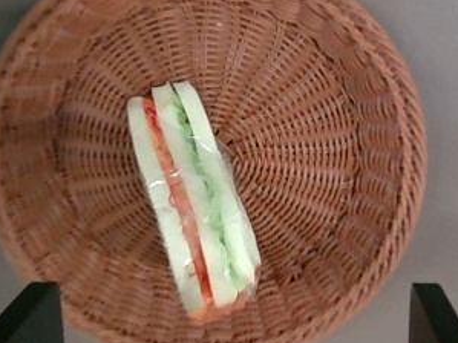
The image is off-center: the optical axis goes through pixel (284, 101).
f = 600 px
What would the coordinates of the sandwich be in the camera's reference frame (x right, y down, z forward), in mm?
-47, 72, 352
